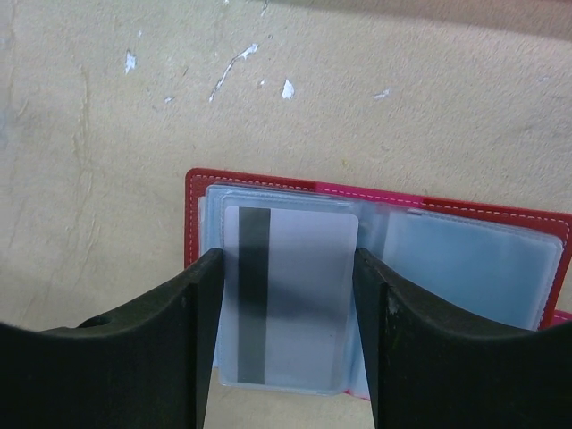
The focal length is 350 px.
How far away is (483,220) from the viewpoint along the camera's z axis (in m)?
0.139

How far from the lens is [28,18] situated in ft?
0.506

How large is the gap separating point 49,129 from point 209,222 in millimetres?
93

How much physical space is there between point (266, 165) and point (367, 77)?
0.054m

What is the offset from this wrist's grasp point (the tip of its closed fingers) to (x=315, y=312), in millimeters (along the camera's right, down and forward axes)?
(12, 25, 3)

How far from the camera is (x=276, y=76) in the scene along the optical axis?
140mm

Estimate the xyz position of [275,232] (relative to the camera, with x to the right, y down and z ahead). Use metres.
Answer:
(-0.007, 0.005, 0.144)

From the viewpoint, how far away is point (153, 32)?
14.5 cm

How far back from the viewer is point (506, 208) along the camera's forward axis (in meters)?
0.136

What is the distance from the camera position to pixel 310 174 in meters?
0.149

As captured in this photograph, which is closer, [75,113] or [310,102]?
[310,102]

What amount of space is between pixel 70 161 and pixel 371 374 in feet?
0.549

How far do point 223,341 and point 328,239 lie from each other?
0.070 m

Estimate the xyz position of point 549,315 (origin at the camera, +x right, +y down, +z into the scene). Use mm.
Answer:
(107, 40, 143)

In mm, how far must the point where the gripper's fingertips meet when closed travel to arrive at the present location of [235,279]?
25

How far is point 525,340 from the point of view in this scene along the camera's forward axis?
43 millimetres

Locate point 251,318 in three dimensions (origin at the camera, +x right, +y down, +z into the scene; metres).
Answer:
(-0.018, 0.044, 0.156)

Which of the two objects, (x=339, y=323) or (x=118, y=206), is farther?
(x=118, y=206)

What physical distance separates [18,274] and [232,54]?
7.01 inches

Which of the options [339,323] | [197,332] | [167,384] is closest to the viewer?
[167,384]

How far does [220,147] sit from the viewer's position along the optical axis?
0.504 ft

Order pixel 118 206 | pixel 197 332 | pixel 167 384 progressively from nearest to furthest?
pixel 167 384, pixel 197 332, pixel 118 206

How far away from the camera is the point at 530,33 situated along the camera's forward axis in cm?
11.9

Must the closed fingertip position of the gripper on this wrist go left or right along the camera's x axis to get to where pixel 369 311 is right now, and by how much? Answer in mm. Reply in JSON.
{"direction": "right", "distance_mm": 28}

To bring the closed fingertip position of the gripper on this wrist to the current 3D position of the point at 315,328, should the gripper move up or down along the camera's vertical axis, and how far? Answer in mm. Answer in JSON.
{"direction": "down", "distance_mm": 32}

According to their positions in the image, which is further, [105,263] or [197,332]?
[105,263]

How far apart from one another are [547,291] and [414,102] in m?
0.093
